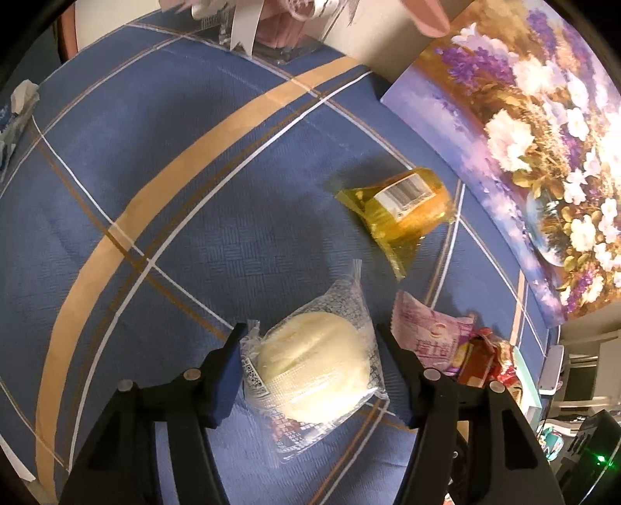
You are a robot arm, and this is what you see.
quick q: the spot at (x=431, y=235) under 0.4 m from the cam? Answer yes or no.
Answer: yes
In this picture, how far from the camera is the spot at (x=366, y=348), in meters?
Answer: approximately 0.108 m
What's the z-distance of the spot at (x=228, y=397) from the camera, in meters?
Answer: approximately 0.077 m
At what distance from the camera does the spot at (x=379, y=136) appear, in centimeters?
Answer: approximately 22.2 cm
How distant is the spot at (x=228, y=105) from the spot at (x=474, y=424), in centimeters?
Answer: approximately 26.6 cm
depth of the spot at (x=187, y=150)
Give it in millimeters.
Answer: approximately 150 mm
